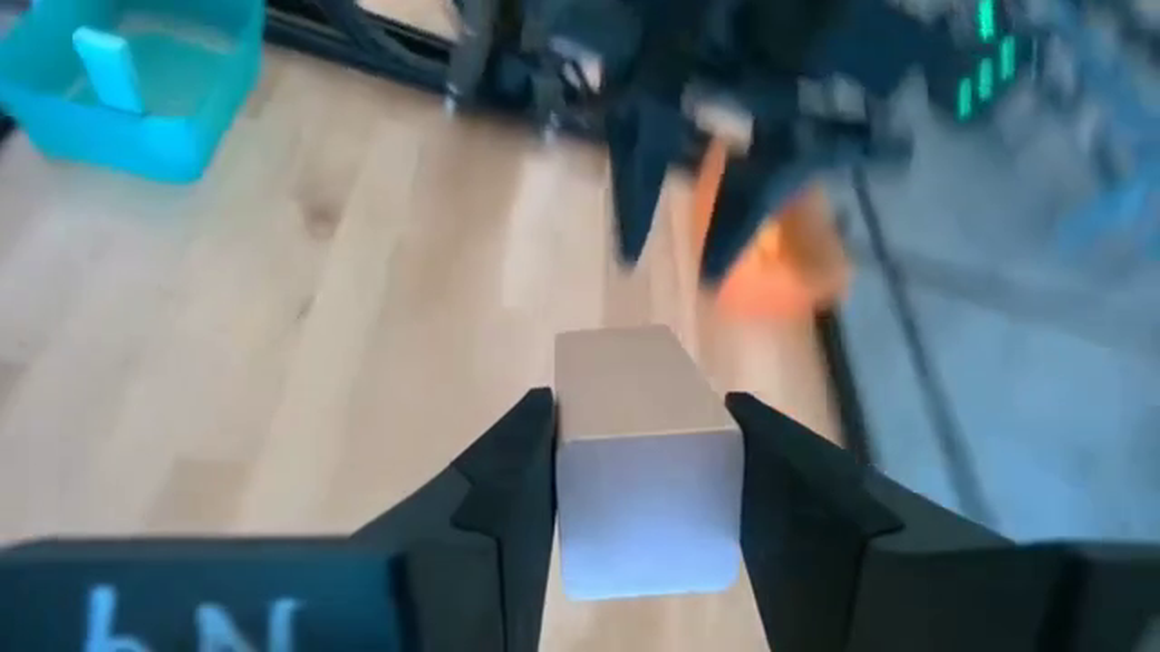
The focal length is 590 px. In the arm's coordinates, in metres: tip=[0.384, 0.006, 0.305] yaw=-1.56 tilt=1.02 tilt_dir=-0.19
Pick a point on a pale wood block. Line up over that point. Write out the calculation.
Pale wood block: pixel (638, 453)
Where the gripper would land: (633, 426)
Offset right in the picture ≈ -0.005 m
Offset up in the picture ≈ -0.012 m
Picture right, in the arm's axes = (cos(yaw), sin(yaw)) = (cos(-1.56), sin(-1.56)) = (0.011, -1.000)
Picture up, in the arm's axes = (-sin(yaw), cos(yaw)) = (1.000, 0.011)
Move = offset right × picture right + offset up × picture up = -0.005 × (0.011, -1.000) + (-0.012) × (1.000, 0.011) = (-0.012, 0.005) m
Target = tip + move = (0.384, 0.006) + (-0.012, 0.005) = (0.372, 0.011) m
Length of the move = √((-0.012)² + 0.005²) = 0.013 m
Lined up before the move (within 0.02 m)? 0.013 < 0.02, so yes
